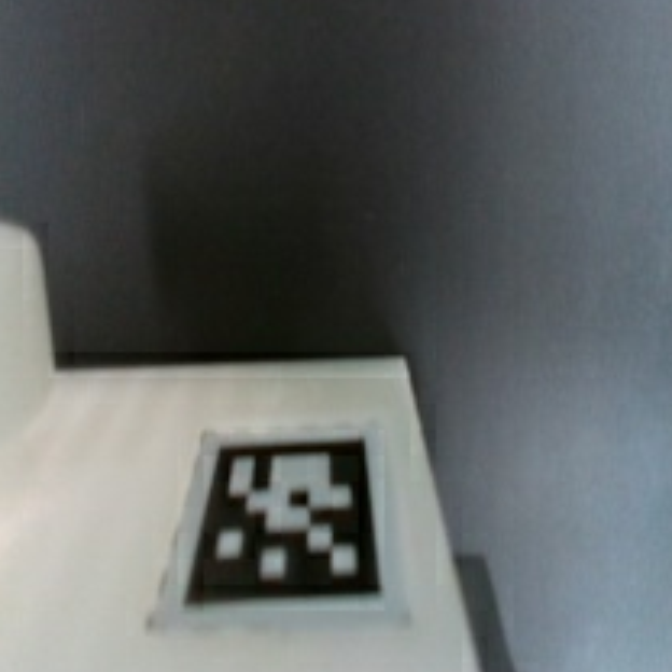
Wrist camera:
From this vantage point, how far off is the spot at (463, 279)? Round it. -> Somewhere near 8 centimetres.
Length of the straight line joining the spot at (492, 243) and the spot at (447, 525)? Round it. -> roughly 3 centimetres
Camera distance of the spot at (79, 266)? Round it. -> Estimated at 8 centimetres.
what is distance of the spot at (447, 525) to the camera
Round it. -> That's 9 centimetres.
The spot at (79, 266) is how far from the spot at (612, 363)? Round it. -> About 9 centimetres.
